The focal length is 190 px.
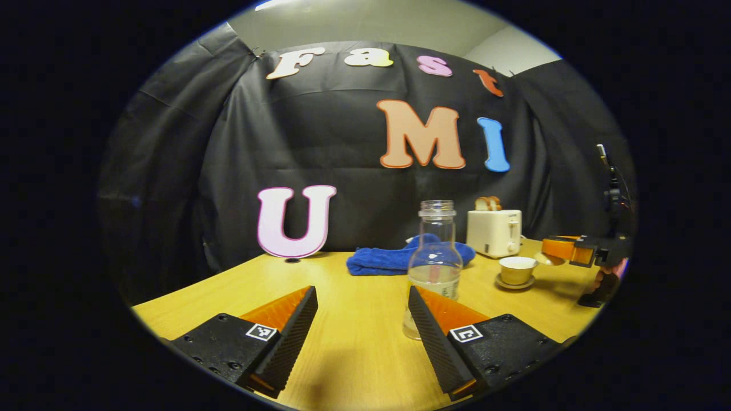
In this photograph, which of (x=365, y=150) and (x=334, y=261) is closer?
(x=334, y=261)

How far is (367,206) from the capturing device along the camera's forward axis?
0.735 m

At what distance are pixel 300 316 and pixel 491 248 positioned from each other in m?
0.617

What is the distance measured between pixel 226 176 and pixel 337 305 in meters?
0.799

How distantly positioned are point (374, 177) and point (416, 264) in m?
0.576

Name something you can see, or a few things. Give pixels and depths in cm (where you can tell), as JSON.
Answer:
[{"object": "teacup", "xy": [517, 269]}, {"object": "clear water bottle", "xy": [436, 260]}, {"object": "lid", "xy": [549, 260]}, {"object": "wooden table", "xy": [354, 319], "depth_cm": 23.8}]

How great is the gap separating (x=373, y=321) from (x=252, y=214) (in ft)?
2.353

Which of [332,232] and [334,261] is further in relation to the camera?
[332,232]

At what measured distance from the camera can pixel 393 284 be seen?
15.04 inches

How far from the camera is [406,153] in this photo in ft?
2.238

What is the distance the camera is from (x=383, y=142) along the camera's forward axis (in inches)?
27.59

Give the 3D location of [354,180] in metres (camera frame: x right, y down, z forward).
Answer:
(-0.045, -0.129, 0.726)

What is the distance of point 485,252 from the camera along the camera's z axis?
0.523 metres

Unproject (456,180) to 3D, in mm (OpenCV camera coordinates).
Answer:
(400, -141, 726)

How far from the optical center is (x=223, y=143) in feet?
2.125

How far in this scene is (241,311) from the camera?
0.211 m

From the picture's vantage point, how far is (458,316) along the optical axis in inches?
3.34

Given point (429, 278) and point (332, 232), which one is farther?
point (332, 232)
